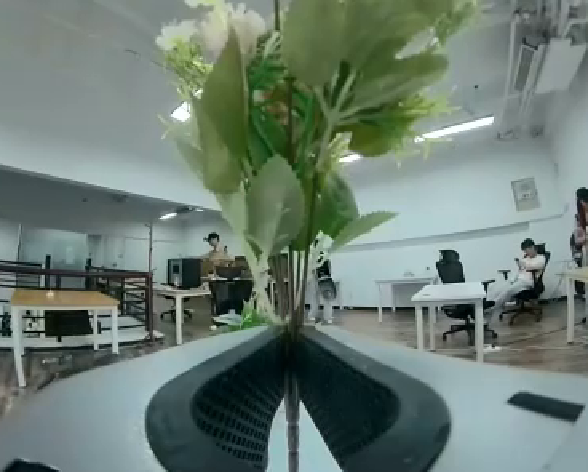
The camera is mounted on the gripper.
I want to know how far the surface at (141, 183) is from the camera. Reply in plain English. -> Looking through the camera, the surface at (141, 183) is about 3.23 metres away.
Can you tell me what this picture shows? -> A wide-angle view of an office-like room with desks, chairs and a few people, with leafy flowers held up close between dark gripper fingers.
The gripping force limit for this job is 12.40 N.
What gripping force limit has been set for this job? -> The gripping force limit is 12.40 N.
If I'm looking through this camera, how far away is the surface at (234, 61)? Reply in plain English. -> The depth of the surface at (234, 61) is 0.08 metres.
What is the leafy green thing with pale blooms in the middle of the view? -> A bunch of flowers
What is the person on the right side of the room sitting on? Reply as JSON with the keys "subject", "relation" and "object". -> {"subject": "person", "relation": "on", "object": "black office chair"}
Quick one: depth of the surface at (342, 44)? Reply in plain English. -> The estimated depth of the surface at (342, 44) from the camera is 0.07 metres.
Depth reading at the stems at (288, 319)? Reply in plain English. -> The camera sees the stems at (288, 319) at a depth of 0.11 metres.
